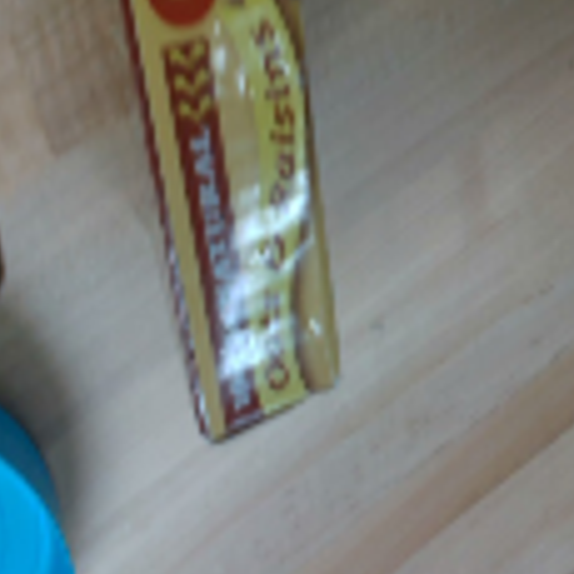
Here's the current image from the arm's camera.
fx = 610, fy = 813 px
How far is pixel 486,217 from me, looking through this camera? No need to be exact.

I'd estimate 12 in.

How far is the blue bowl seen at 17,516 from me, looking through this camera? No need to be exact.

I'd estimate 10 in.

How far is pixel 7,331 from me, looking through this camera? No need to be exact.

I'd estimate 10 in.

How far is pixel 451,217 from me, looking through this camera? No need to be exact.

I'd estimate 11 in.

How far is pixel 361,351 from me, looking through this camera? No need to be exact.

I'd estimate 11 in.

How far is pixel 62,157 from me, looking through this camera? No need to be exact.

I'd estimate 9 in.

